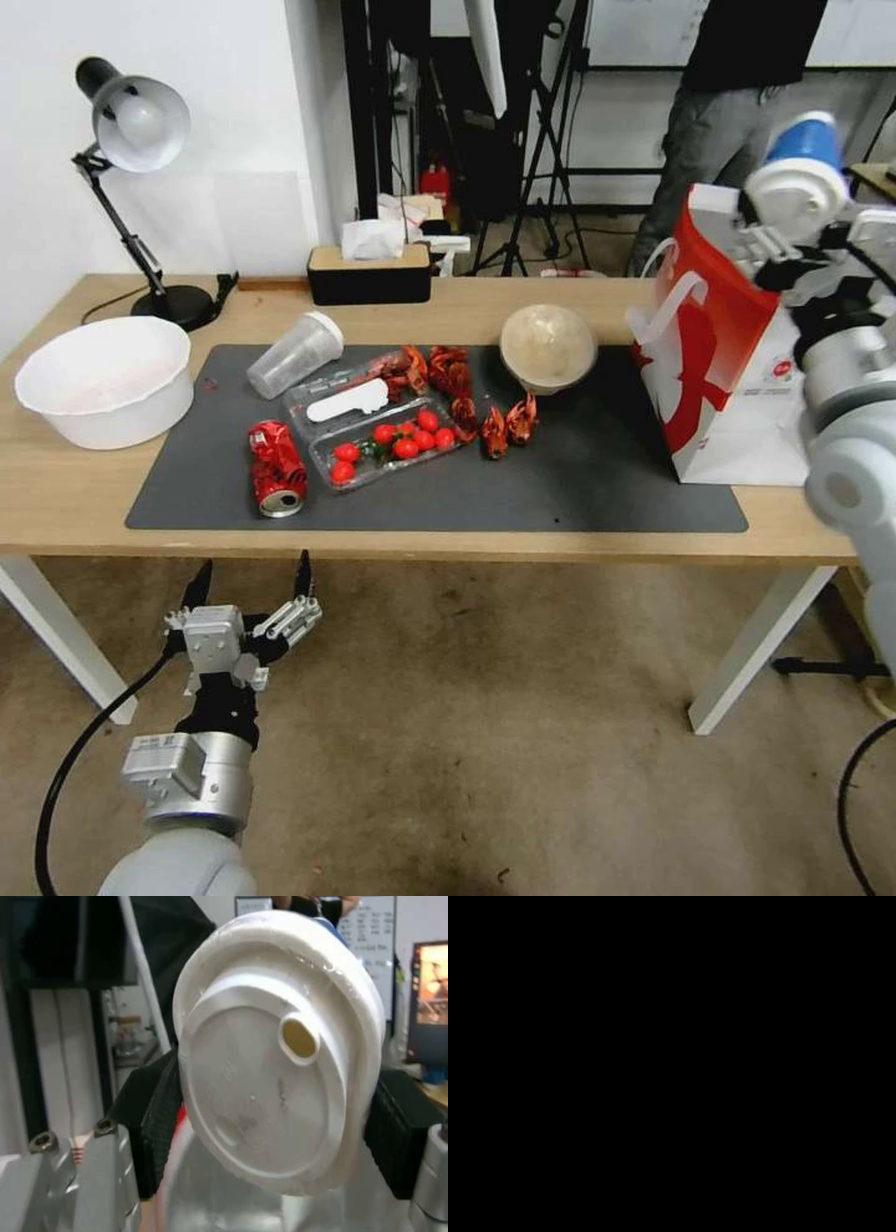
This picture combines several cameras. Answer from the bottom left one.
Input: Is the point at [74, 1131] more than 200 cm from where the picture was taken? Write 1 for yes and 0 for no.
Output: 0
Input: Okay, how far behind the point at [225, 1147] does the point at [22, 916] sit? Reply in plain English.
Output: 59.9 cm.
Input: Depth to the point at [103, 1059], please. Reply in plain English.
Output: Looks like 131.6 cm.
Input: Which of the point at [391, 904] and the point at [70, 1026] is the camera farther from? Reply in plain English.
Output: That's the point at [391, 904].
